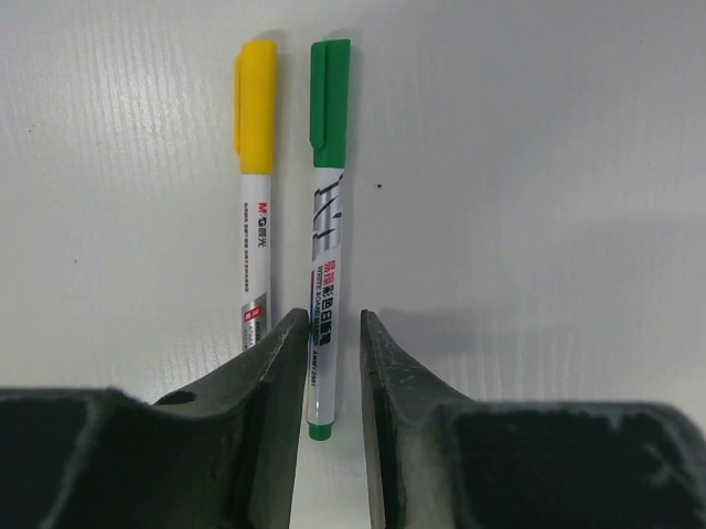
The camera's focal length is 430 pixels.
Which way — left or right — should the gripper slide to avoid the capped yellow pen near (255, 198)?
right
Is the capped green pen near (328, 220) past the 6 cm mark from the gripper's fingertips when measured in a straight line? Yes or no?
No.
